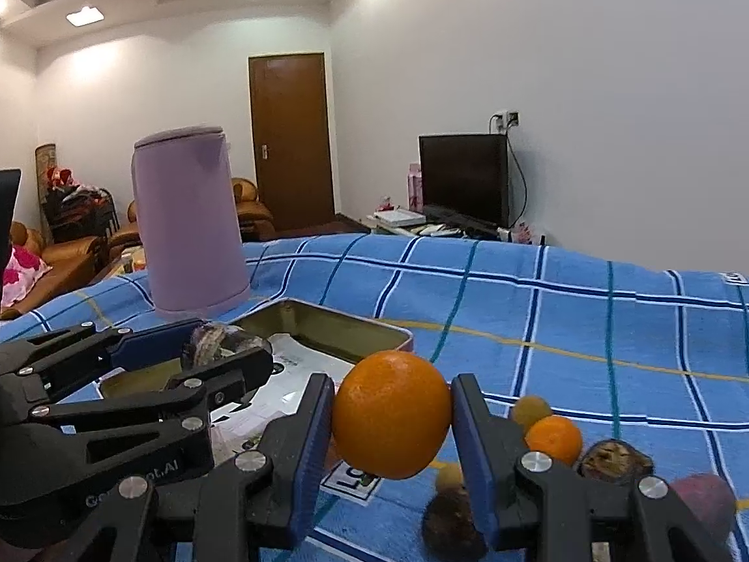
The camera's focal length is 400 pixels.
Q: How wide is the orange at (390, 422) from the gripper's point of view? No need to be exact. Spell it out.
A: Thirty-four millimetres.
Q: Quick one: the orange at (390, 422) or the blue checked cloth at (676, 363), which is farther out from the camera?
A: The blue checked cloth.
